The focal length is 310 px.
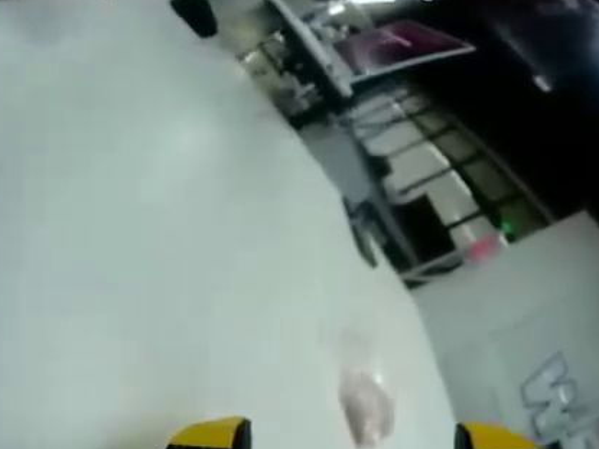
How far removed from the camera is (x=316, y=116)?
2.325 feet

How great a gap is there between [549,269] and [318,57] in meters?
2.741

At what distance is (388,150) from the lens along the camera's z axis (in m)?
4.787

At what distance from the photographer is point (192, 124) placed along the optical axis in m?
0.269

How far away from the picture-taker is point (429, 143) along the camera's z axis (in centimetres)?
447.9

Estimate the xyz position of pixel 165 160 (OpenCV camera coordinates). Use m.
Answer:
(-0.100, -0.050, 0.209)

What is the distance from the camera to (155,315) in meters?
0.139

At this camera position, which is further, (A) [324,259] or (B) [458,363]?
(B) [458,363]

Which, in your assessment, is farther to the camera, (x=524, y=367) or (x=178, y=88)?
(x=524, y=367)

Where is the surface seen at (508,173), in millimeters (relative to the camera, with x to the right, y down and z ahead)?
(2665, -798, 3298)

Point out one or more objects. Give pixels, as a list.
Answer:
- small clear bag (365, 406)

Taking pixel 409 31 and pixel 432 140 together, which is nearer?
pixel 409 31

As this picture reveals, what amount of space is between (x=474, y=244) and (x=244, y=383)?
2.747m

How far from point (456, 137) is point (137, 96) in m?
4.975

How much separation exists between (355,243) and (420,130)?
4.784 m

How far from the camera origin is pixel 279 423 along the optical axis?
0.163 m

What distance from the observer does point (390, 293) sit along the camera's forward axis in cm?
67.1

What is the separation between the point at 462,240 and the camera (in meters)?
3.376
